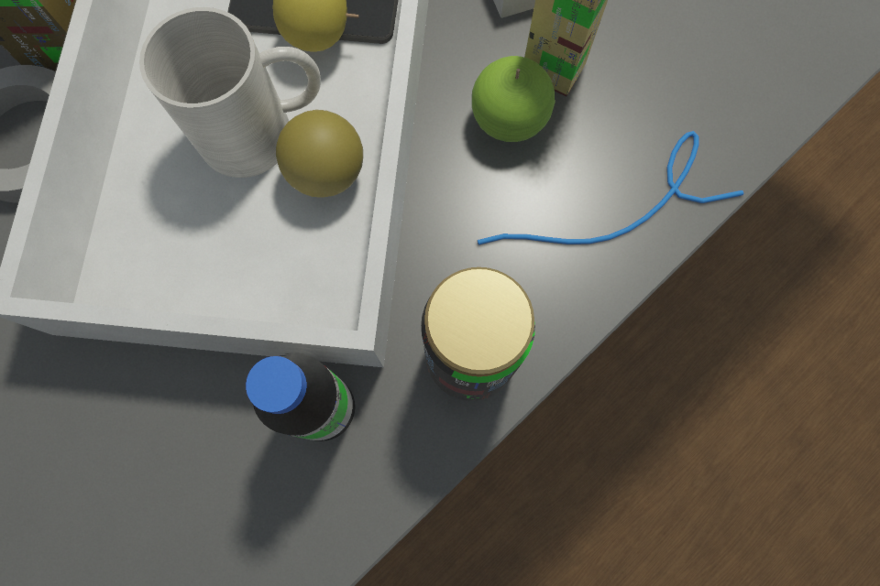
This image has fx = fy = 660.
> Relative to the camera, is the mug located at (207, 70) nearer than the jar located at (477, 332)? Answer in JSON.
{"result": false}
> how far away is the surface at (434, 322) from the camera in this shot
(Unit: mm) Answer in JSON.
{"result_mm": 375}
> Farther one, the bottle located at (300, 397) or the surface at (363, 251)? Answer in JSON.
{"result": "surface at (363, 251)"}
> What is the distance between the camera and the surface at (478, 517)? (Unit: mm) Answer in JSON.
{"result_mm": 1331}
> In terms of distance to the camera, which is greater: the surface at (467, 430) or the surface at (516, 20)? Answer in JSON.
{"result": "surface at (516, 20)"}
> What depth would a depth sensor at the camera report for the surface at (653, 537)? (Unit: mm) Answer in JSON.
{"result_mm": 1320}
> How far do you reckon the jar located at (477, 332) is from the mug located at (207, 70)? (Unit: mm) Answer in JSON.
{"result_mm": 317}
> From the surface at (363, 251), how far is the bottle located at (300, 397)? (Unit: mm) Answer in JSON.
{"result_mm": 190}
